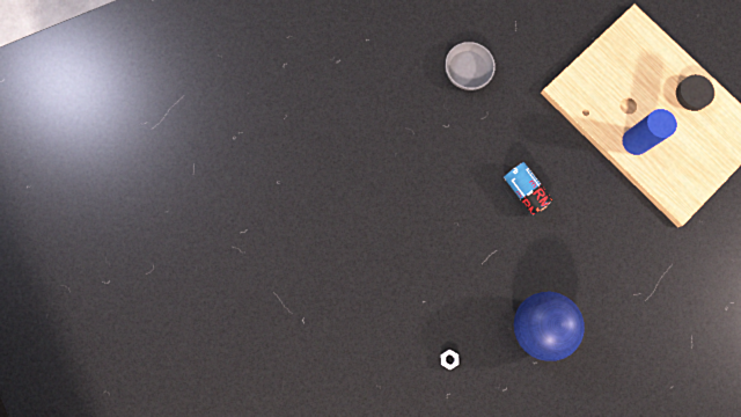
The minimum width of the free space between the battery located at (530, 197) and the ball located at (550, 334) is 8.3 cm.
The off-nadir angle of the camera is 12 degrees.
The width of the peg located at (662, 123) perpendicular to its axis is 3.0 cm.
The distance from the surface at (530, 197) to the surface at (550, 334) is 14.5 cm.
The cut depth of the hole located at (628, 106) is 0.6 cm.
